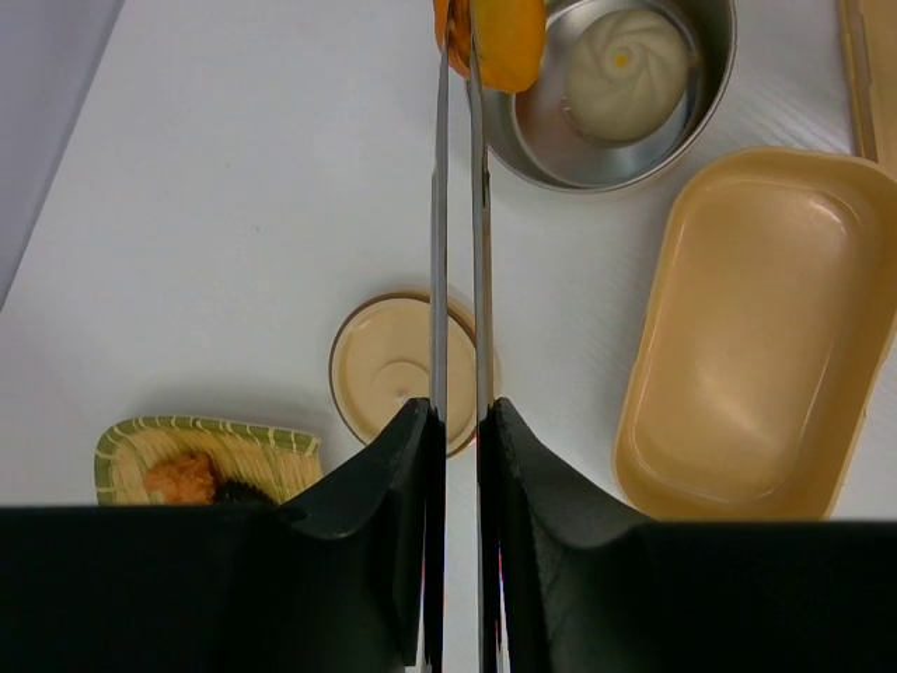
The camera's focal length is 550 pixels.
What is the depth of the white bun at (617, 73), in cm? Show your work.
Actual size ≈ 5.6 cm
Opposite edges: (567, 67), (687, 83)
Size in the image = √((687 − 567)² + (83 − 67)²) = 121 px
Distance = focal length × actual size ÷ size in the image = 550 × 5.6 ÷ 121 = 25.5 cm
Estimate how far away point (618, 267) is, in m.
0.305
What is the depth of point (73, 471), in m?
0.485
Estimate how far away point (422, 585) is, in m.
0.092
